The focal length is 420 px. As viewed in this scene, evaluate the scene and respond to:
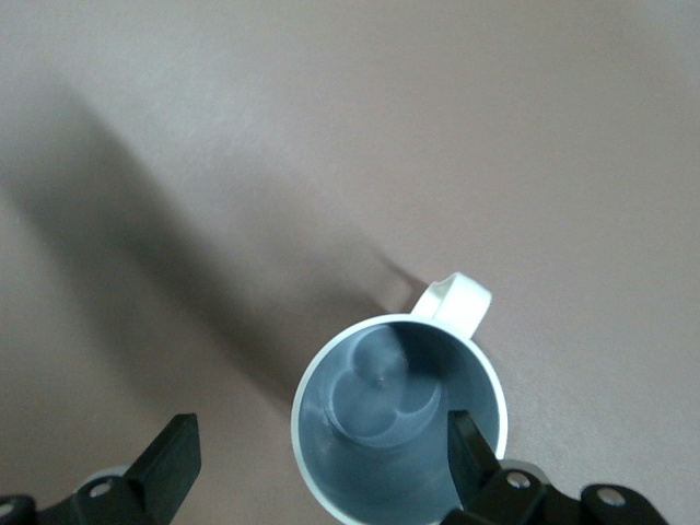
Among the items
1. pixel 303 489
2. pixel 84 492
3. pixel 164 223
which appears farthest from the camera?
pixel 164 223

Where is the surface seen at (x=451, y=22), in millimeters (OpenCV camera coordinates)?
(67, -164, 285)

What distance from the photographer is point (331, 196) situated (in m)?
0.269

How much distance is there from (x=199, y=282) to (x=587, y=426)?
9.88 inches

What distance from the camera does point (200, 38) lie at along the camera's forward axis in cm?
28.4

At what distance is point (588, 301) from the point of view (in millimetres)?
261

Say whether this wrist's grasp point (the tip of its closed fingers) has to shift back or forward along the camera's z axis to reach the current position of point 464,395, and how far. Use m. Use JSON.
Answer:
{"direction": "forward", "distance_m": 0.052}

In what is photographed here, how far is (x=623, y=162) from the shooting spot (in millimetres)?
271

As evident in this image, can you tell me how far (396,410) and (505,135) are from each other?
0.186m

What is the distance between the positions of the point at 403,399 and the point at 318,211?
0.124 meters

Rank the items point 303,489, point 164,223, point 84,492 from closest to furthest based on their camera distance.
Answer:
point 84,492, point 303,489, point 164,223

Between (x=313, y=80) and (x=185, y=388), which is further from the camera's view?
(x=313, y=80)

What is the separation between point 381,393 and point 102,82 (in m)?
0.271

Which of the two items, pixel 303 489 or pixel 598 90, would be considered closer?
pixel 303 489

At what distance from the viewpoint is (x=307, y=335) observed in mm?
257

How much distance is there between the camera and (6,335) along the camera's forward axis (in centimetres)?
25.7

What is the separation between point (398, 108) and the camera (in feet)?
0.907

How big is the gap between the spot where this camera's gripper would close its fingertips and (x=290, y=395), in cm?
9.4

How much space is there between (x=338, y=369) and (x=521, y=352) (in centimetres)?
11.2

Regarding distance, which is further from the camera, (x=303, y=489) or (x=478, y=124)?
(x=478, y=124)

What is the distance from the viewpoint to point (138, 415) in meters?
0.250

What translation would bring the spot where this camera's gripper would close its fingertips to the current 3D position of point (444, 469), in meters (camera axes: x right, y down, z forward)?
(0.052, 0.033, 0.026)

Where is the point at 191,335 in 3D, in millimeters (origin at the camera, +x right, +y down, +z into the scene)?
(-98, 43, 257)

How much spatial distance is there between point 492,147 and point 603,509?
8.88 inches

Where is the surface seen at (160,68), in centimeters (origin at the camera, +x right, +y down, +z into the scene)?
(-12.9, -13.1, 28.1)

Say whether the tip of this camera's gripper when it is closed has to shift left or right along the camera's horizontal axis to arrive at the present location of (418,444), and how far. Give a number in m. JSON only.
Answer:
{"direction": "right", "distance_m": 0.045}

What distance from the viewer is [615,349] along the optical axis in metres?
0.257
